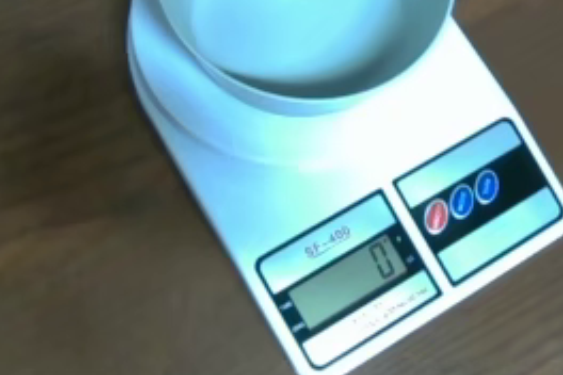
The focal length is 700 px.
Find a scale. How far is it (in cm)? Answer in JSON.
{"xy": [380, 201], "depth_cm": 31.5}
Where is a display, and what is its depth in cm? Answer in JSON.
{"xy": [372, 265], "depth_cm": 31.0}
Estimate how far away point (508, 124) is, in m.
0.331
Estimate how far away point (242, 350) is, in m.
0.312
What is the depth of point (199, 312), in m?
0.315
